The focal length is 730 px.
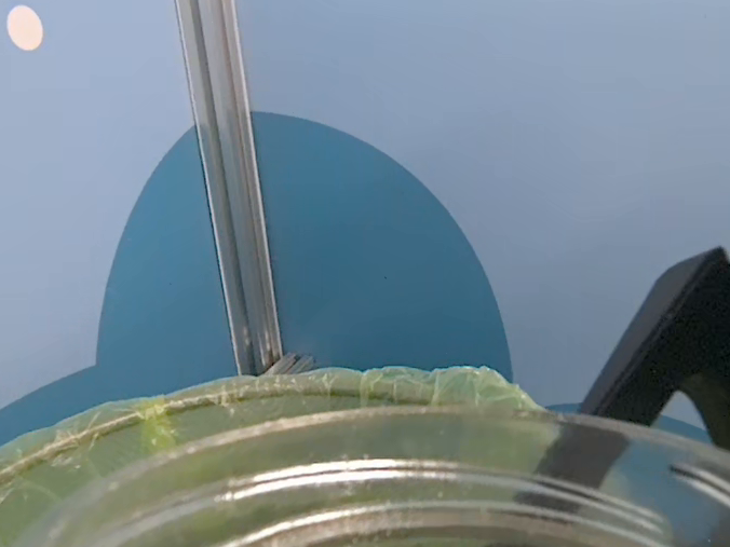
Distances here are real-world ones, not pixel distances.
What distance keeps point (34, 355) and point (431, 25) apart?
1.104ft

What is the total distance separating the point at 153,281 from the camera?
0.57 m

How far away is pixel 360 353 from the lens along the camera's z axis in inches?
24.85

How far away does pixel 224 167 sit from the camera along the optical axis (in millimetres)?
600

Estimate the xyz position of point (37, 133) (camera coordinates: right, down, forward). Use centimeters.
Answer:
(-19.9, -7.8, 47.4)

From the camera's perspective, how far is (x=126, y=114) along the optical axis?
534mm

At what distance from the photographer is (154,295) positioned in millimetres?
575

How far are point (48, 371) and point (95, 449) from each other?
0.25 metres

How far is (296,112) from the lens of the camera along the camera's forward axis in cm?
57.8

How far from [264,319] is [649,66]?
365 millimetres

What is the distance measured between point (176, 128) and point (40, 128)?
0.12 metres

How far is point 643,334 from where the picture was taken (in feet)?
0.41

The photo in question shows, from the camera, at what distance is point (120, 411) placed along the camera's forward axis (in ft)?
0.93

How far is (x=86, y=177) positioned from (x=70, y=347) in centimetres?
10.8

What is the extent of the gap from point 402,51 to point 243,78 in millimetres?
130

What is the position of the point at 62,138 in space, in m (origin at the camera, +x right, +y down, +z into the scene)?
(-0.190, -0.077, 0.490)

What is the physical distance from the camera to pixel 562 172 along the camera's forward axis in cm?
51.1

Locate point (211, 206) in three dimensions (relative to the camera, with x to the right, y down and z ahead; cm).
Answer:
(-12.3, -4.7, 61.0)
